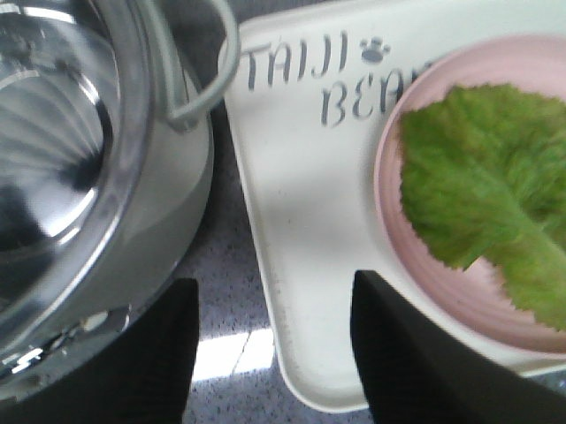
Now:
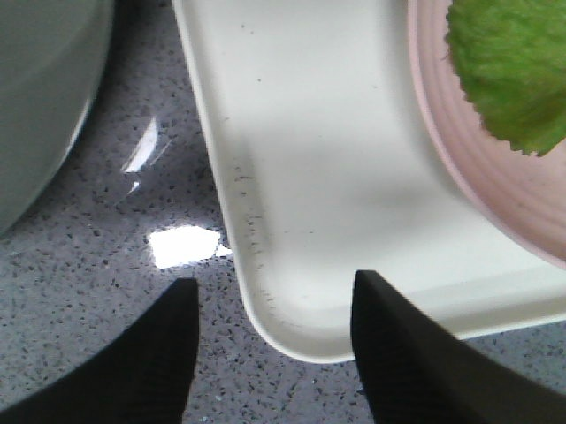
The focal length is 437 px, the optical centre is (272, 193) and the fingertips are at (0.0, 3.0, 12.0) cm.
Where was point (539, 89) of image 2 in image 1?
[459, 231]
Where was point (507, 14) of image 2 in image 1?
[434, 189]
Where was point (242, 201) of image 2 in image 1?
[278, 297]
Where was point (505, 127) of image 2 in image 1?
[441, 253]
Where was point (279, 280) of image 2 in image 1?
[303, 353]
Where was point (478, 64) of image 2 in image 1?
[421, 215]
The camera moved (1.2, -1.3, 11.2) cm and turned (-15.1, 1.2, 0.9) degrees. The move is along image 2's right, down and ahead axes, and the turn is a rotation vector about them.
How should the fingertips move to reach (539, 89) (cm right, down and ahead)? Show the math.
In image 1: (459, 231)
Lens distortion: small
Corrected for the turn = (459, 231) rotated by (15.1, -1.2, -0.9) degrees = (450, 112)
Shift in x = 450 − 539 = -89 px
Pixels from centre = 450 − 272 = 178 px
Depth = (focal length × move right − pixels from centre × move ahead) / shift = (437 × 1.2 − 178 × 11.2) / (-89) = (524.4 − 1993.6) / (-89) = -1469.2 / (-89) = 16.5 cm
Right of the camera = (x − centre x) × depth / focal length = (539 − 272) × 16.5 / 437 = 10.1 cm
Down from the camera = (y − centre y) × depth / focal length = (89 − 193) × 16.5 / 437 = -3.9 cm
Offset = (right, down, depth) − fingertips = (10.1, -3.9, 16.5) − (0.0, 3.0, 12.0) = (10.1, -6.9, 4.5) cm
Would closing now pinch that exact spot? no
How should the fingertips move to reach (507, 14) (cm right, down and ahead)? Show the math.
In image 1: (434, 189)
Lens distortion: small
Corrected for the turn = (434, 189) rotated by (15.1, -1.2, -0.9) degrees = (429, 69)
Shift in x = 429 − 507 = -78 px
Pixels from centre = 429 − 272 = 157 px
Depth = (focal length × move right − pixels from centre × move ahead) / shift = (437 × 1.2 − 157 × 11.2) / (-78) = (524.4 − 1758.4) / (-78) = -1234 / (-78) = 15.8 cm
Right of the camera = (x − centre x) × depth / focal length = (507 − 272) × 15.8 / 437 = 8.5 cm
Down from the camera = (y − centre y) × depth / focal length = (14 − 193) × 15.8 / 437 = -6.5 cm
Offset = (right, down, depth) − fingertips = (8.5, -6.5, 15.8) − (0.0, 3.0, 12.0) = (8.5, -9.5, 3.8) cm
Would closing now pinch that exact spot? no
